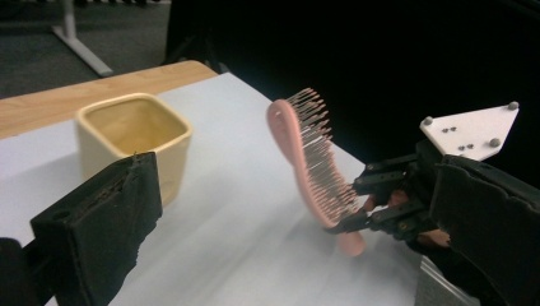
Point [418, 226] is fourteen centimetres above the work surface.
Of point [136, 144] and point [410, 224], point [136, 144] is lower.
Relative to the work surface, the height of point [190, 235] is zero centimetres.
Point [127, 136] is six centimetres above the work surface.
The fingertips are twenty-two centimetres off the work surface.
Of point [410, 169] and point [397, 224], point [397, 224] is lower.
